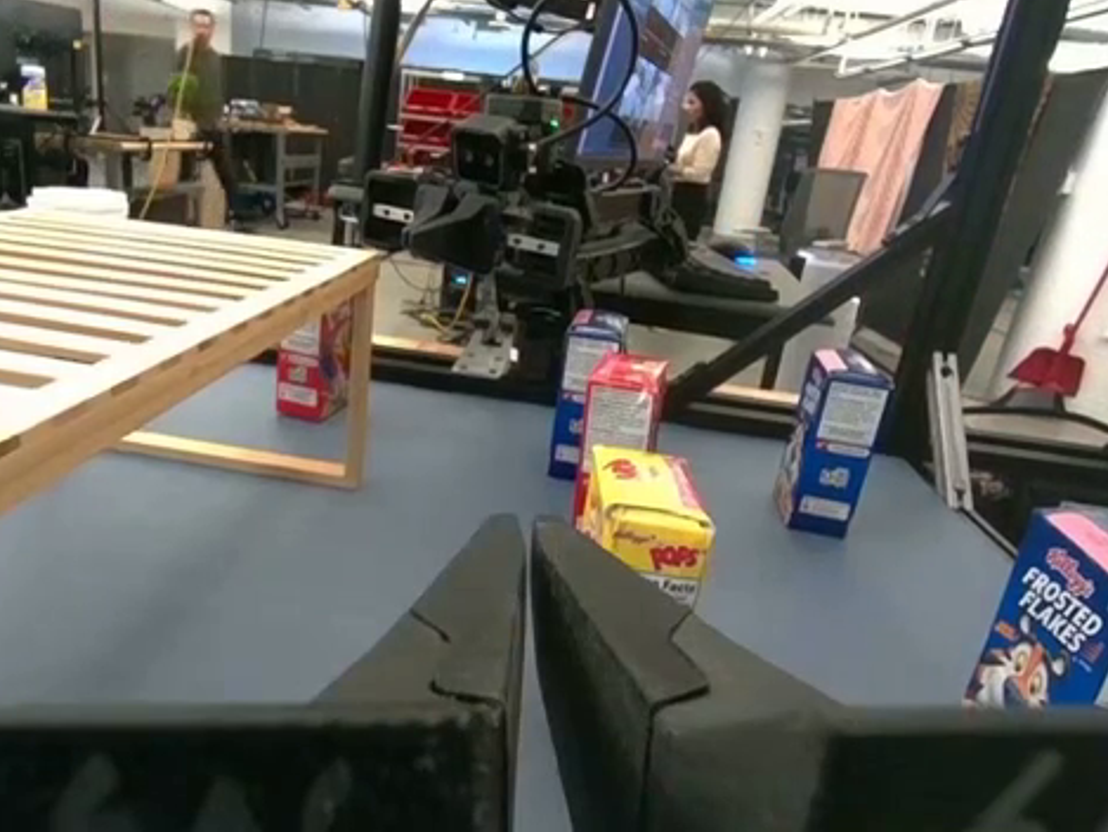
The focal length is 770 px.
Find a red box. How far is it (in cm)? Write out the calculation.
Location: (627, 384)
Edge pixels: (581, 435), (654, 444)
Size in the image = √((654 - 581)² + (444 - 435)²) = 74 px
True size ≈ 4.2 cm
Distance from the camera = focal length × true size / size in the image = 770 × 4.2 / 74 = 43.7 cm
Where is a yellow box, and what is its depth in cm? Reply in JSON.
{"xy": [648, 523], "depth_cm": 27.7}
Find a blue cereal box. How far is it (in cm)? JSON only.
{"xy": [846, 391], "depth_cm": 51.8}
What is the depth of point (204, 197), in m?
4.828
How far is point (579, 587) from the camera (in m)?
0.081
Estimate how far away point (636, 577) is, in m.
0.084
